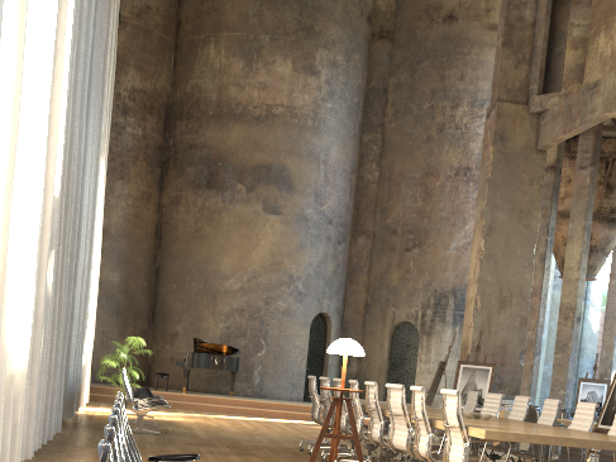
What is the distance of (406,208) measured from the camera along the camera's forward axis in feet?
95.3

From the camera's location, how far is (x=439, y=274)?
93.0 ft

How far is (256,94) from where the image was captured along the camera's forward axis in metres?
27.9

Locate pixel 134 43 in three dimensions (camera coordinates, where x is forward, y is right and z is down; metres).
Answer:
(28.03, -4.16, -4.36)

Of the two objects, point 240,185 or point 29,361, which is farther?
point 240,185

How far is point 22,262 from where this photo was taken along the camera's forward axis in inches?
295

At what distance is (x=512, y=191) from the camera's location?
21.8 metres

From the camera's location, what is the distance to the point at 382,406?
11.9 m

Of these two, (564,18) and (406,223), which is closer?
(564,18)

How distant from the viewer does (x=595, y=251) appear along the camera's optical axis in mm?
24037

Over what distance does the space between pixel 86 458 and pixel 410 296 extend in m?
18.5

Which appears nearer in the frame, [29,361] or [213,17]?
[29,361]

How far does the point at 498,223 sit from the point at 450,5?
9283 mm

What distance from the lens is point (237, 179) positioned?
27.7 meters

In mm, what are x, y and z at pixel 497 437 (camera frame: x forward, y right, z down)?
(7776, 1347, 1442)

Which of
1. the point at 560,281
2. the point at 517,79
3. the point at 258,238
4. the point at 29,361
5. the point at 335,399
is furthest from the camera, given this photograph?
the point at 560,281

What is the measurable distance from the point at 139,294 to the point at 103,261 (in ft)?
4.64

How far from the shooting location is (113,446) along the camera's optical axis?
277cm

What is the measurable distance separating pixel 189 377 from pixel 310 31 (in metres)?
8.86

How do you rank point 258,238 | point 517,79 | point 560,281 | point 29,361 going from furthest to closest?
point 560,281 > point 258,238 > point 517,79 > point 29,361

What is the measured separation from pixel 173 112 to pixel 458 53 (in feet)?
23.7

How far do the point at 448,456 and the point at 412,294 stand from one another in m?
20.0

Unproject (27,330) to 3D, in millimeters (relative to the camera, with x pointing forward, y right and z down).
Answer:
(8270, -2090, 734)
